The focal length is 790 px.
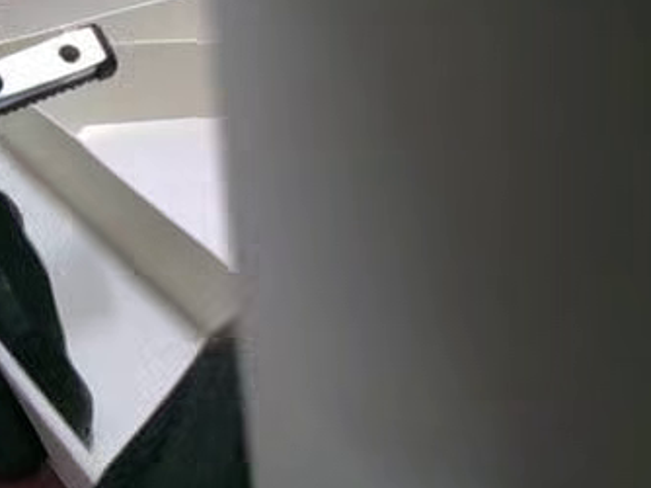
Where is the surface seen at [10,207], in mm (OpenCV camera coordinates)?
(-79, -9, 204)

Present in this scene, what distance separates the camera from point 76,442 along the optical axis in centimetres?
17.6

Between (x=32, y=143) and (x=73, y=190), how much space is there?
0.032m

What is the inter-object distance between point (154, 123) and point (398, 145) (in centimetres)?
30.9

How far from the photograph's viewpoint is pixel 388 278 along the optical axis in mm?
62

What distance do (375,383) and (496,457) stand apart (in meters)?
0.012

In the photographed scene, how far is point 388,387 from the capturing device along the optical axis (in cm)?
6.7

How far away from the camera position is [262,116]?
62 millimetres

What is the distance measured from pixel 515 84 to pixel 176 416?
1.85 inches

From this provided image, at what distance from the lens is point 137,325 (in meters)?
0.242

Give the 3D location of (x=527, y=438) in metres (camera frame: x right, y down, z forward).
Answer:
(0.016, 0.016, 0.063)

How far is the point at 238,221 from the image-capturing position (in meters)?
0.069

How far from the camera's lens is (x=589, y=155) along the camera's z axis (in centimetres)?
5.1

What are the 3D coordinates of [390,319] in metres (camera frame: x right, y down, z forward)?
(0.005, 0.006, 0.064)

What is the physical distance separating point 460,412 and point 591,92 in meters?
0.030

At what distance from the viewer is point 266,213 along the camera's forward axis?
0.066 m

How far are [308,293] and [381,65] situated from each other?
21mm

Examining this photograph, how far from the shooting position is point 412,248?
6.0 centimetres
